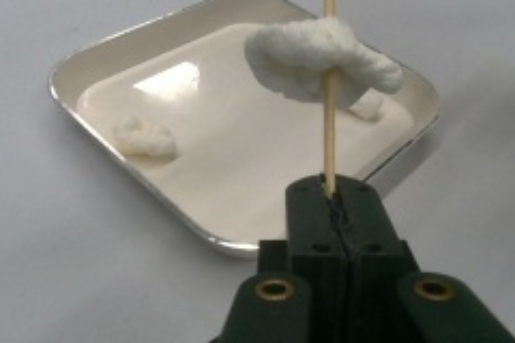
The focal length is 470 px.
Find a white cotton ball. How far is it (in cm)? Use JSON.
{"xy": [144, 138], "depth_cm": 20.2}
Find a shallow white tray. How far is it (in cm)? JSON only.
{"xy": [164, 73], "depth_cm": 25.1}
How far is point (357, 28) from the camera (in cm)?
30.8
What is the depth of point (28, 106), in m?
0.227
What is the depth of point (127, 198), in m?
0.196
